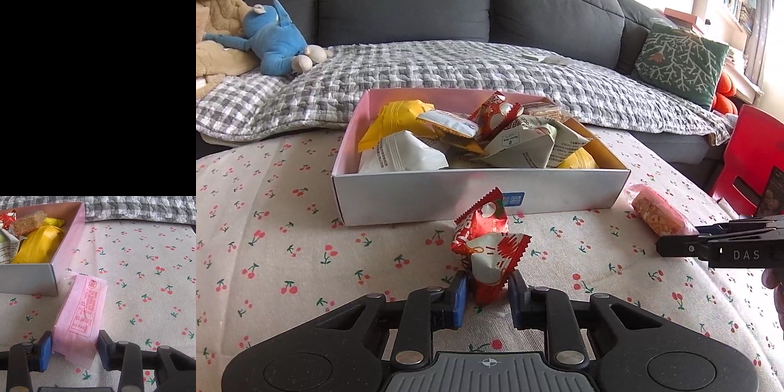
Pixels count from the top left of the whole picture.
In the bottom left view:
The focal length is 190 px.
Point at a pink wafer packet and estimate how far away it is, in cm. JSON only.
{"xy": [84, 311], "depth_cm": 14.0}
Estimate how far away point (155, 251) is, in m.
0.254
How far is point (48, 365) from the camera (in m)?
0.151
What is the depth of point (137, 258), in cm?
24.7
